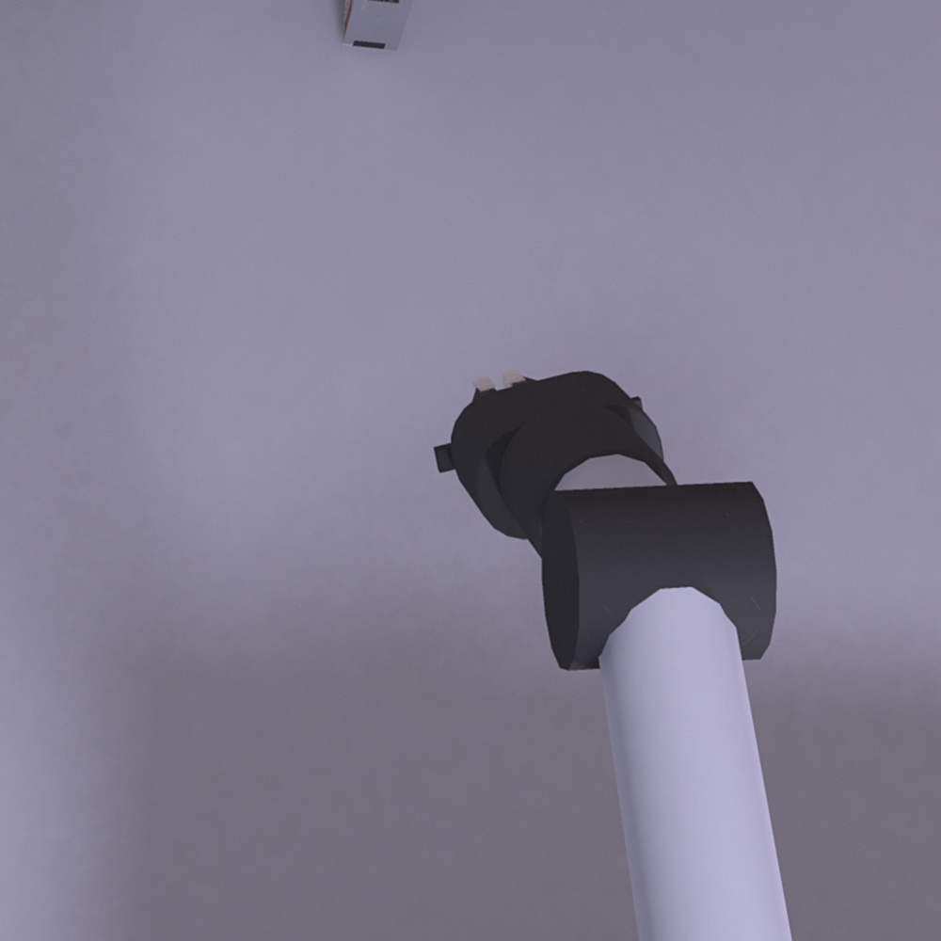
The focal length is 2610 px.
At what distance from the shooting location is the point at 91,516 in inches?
92.37

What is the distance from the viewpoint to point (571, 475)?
1048 mm

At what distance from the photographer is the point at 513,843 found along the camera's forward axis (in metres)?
2.335

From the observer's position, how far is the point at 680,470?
2.445 metres

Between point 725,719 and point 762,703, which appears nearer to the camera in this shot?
point 725,719

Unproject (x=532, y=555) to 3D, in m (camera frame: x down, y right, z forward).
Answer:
(0.079, 0.057, 2.402)

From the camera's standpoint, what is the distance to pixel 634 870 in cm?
92.1

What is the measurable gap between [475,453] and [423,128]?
4.622 ft

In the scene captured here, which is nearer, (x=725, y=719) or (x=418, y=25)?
(x=725, y=719)

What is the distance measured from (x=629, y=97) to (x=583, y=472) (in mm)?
1533

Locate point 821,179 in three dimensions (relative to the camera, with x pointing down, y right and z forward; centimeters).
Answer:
(-28.4, 34.3, 254.1)

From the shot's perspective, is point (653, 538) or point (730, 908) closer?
point (730, 908)

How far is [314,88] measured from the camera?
2.480 m

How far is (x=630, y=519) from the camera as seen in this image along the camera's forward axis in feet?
3.180

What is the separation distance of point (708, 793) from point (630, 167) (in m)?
1.648

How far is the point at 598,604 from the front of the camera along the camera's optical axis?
96.0cm

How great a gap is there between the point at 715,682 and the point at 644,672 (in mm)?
26

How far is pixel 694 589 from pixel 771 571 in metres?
0.030

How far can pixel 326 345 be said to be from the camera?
2.420 m

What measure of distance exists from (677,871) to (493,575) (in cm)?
149.1

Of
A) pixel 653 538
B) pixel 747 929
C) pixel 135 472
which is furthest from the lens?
pixel 135 472

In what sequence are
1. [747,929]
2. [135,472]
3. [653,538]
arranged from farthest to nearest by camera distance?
[135,472] → [653,538] → [747,929]

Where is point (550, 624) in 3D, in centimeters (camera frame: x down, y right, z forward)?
(6.0, 3.1, 101.1)
